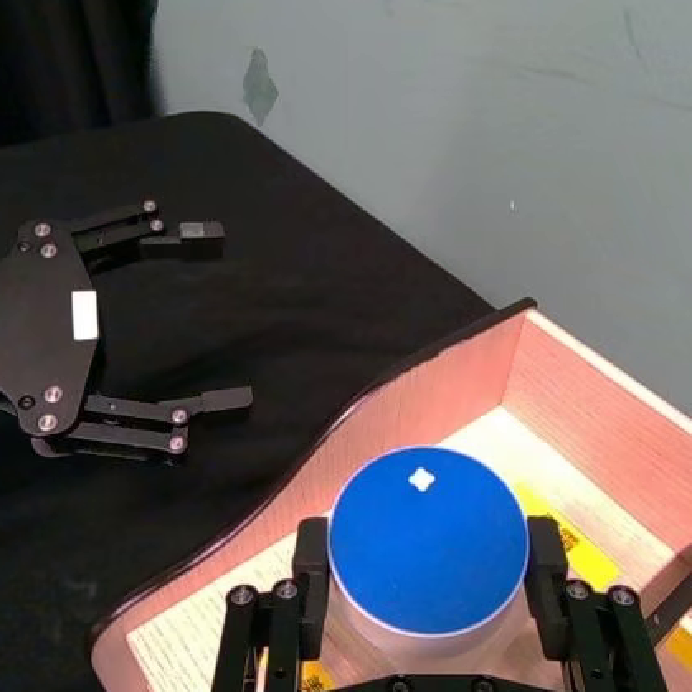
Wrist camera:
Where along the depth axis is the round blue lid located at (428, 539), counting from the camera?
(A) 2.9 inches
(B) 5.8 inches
(B) 5.8 inches
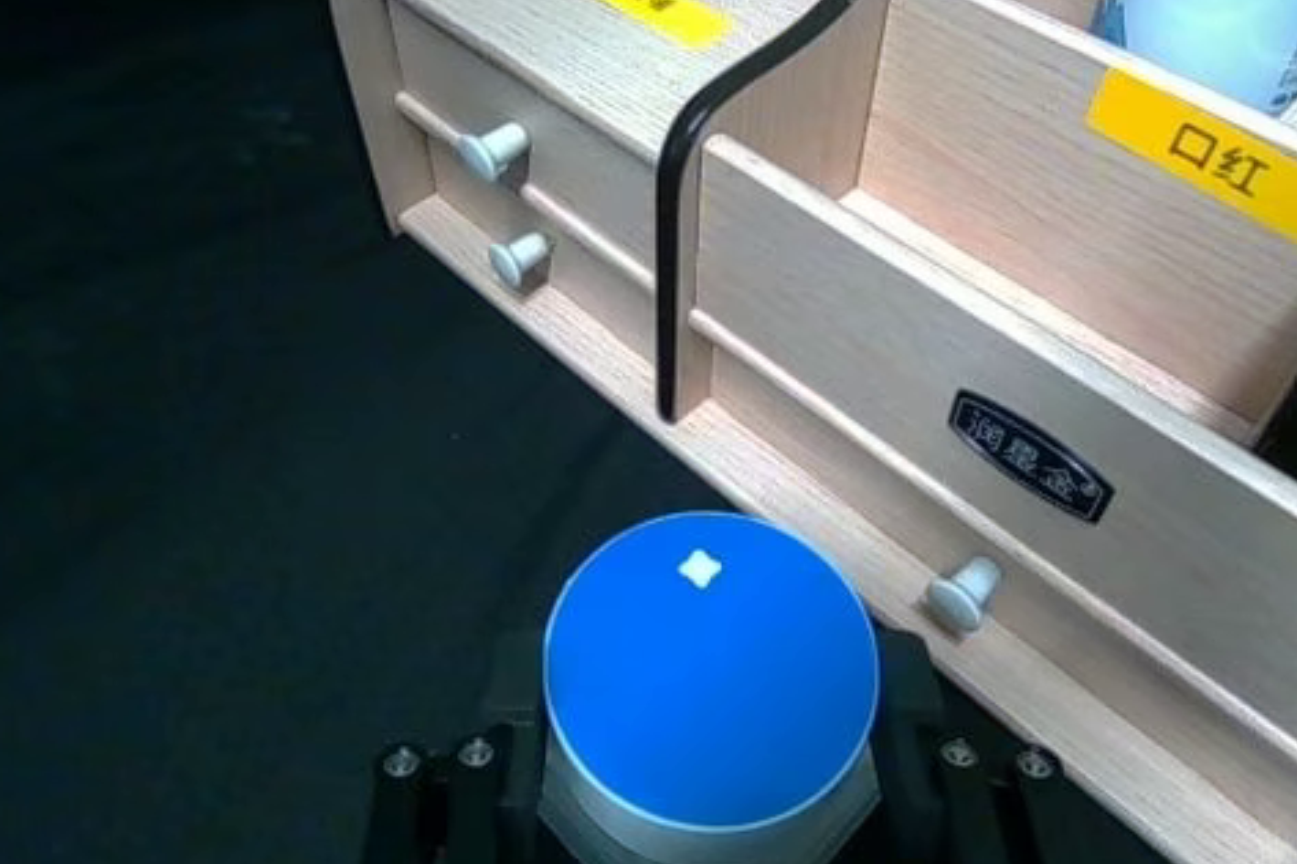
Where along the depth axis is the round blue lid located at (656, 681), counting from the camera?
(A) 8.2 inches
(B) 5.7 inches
(B) 5.7 inches
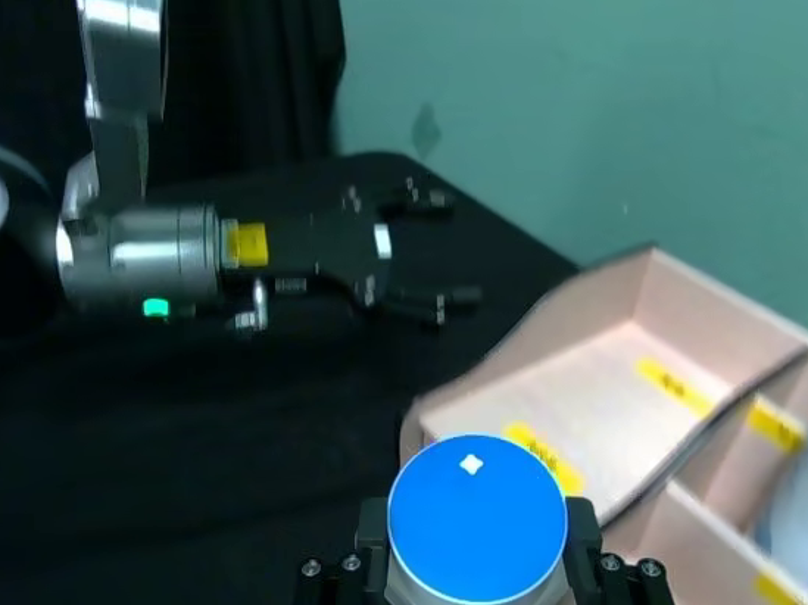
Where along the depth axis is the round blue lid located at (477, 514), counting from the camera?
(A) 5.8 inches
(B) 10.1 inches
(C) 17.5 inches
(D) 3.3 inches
(A) 5.8 inches
